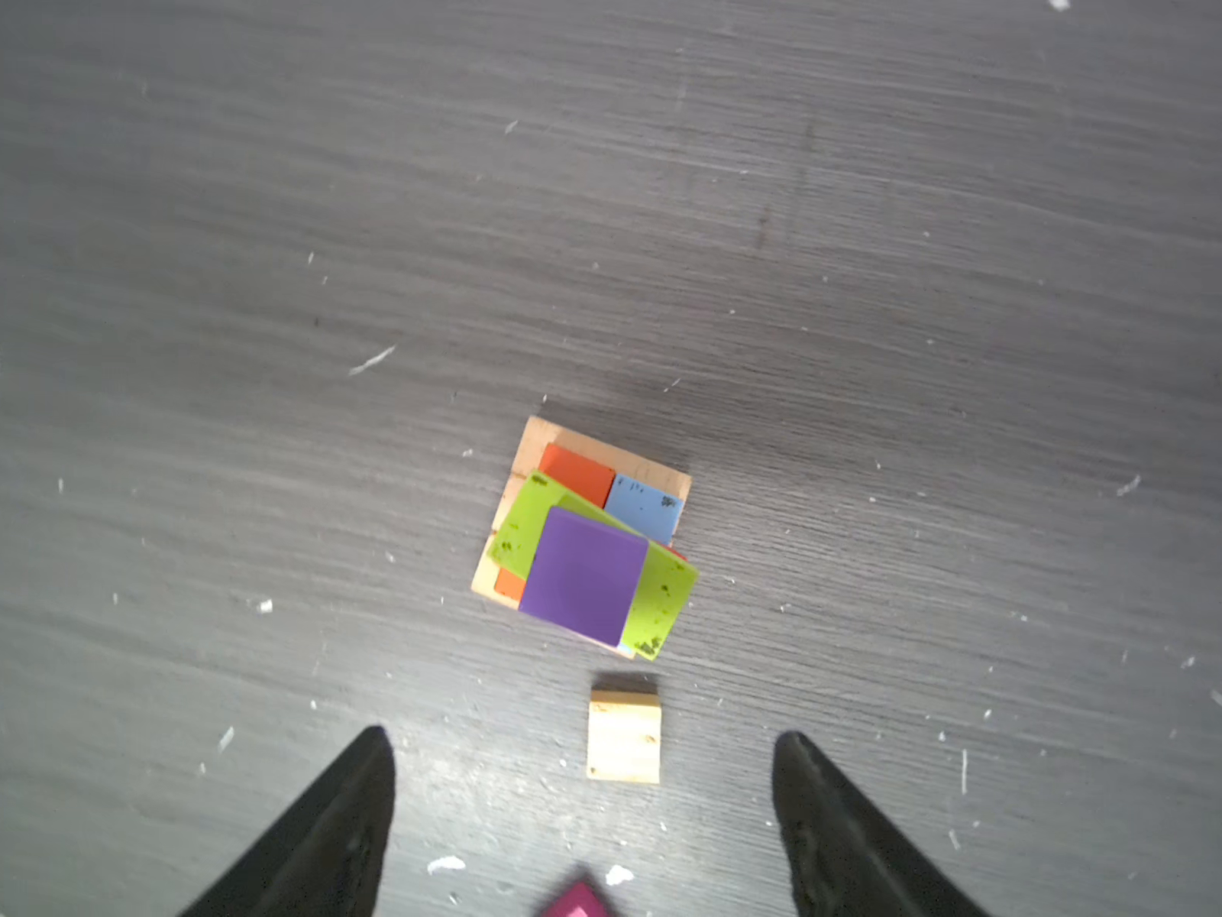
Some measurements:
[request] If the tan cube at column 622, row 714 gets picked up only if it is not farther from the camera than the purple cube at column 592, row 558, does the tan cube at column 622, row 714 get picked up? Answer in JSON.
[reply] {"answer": "no"}
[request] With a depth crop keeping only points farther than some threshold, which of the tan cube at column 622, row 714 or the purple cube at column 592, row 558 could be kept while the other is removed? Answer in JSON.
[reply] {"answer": "the tan cube"}
